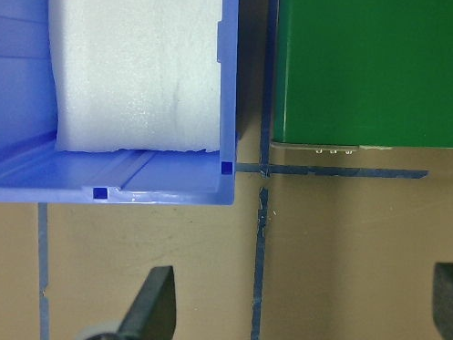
> Is the blue bin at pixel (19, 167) right of the gripper or left of it?
left
> How far forward of the tool tip is the blue bin, along the tool axis in cm?
around 20.2 centimetres
